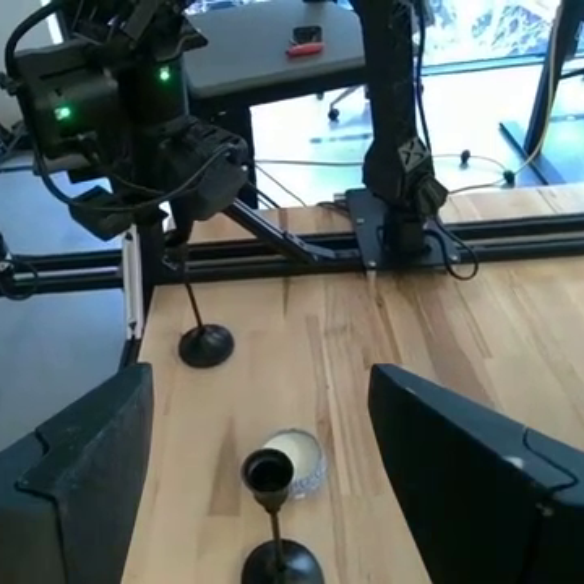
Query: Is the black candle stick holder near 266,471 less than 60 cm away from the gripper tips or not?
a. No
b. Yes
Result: b
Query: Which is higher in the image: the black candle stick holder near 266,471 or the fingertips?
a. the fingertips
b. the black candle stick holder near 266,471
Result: a
